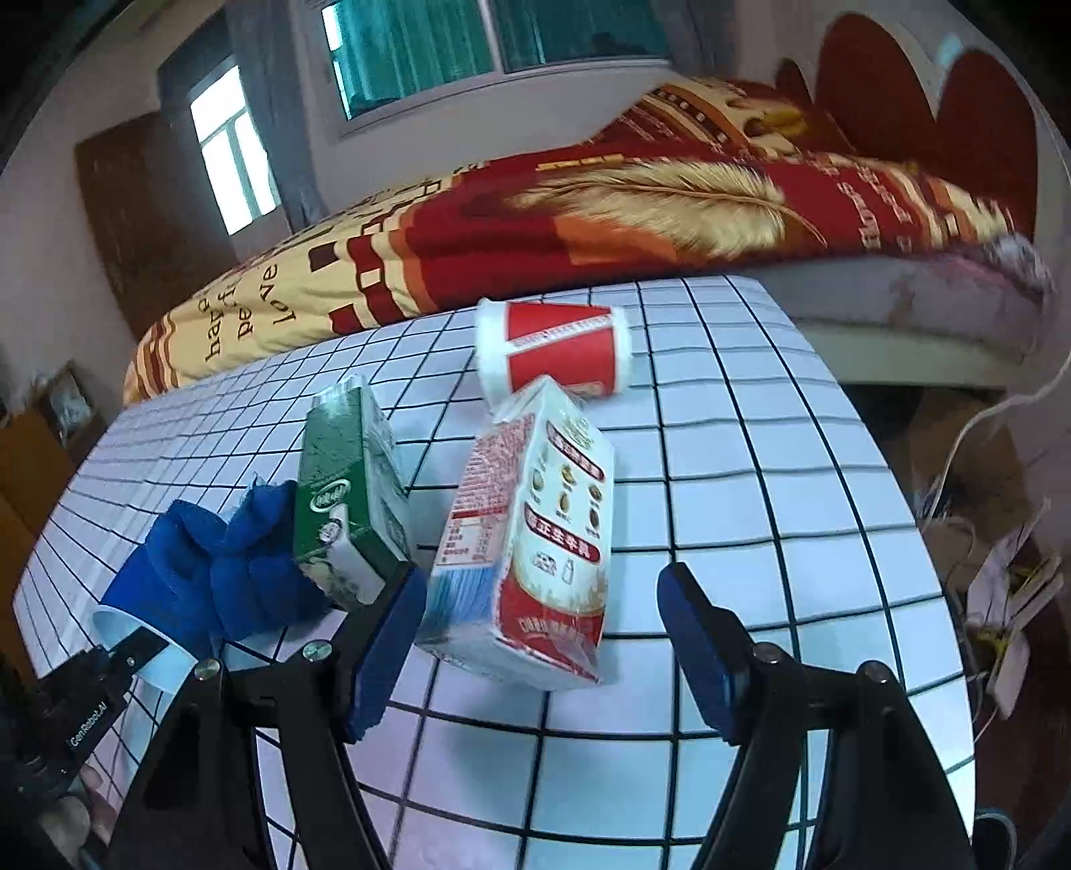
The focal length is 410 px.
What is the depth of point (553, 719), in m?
0.123
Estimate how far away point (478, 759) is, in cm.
11.6
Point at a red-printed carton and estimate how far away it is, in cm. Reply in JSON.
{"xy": [519, 578], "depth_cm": 11.4}
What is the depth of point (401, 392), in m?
0.301
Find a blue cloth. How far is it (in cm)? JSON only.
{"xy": [235, 581], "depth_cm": 13.8}
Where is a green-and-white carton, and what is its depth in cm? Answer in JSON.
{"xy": [351, 508], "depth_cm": 14.1}
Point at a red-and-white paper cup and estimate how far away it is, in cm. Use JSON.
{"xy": [582, 345], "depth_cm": 20.7}
